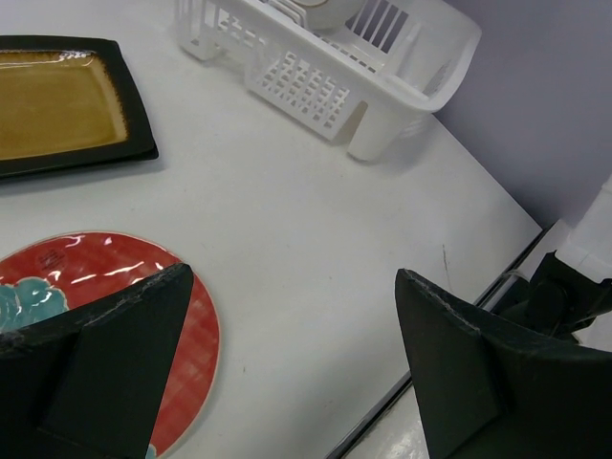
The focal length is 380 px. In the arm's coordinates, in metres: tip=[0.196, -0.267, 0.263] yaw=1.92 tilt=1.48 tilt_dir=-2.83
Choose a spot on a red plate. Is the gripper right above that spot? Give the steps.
Red plate: at (86, 258)
Going straight down, the gripper lands at: (209, 388)
Gap right in the picture ≈ -0.128 m
Gap up in the picture ≈ 0.104 m
Picture right, in the arm's axes = (cos(yaw), sin(yaw)) = (cos(1.92), sin(1.92)) = (-0.342, 0.940)
Picture up, in the arm's axes = (-sin(yaw), cos(yaw)) = (-0.940, -0.342)
Move = gap right × picture right + gap up × picture up = -0.128 × (-0.342, 0.940) + 0.104 × (-0.940, -0.342) = (-0.054, -0.156) m
Goal = tip + move = (0.196, -0.267) + (-0.054, -0.156) = (0.142, -0.423) m
Length of the move = √((-0.054)² + (-0.156)²) = 0.165 m
Lined up (within 0.02 m)? 0.165 ≥ 0.02, so no
